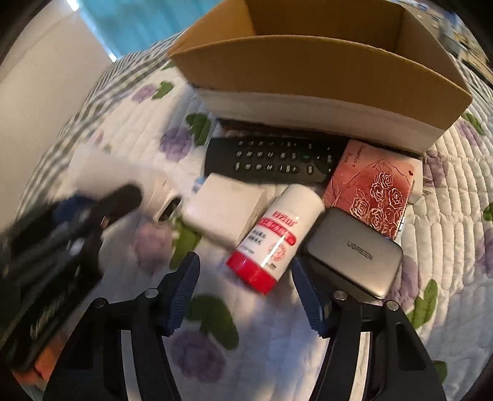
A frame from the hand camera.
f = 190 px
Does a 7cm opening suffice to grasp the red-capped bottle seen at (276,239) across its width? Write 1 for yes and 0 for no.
1

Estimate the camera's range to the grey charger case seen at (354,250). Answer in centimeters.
about 9.6cm

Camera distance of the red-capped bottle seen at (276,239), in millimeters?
about 107mm

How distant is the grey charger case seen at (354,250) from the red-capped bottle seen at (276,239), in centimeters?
about 4.8cm

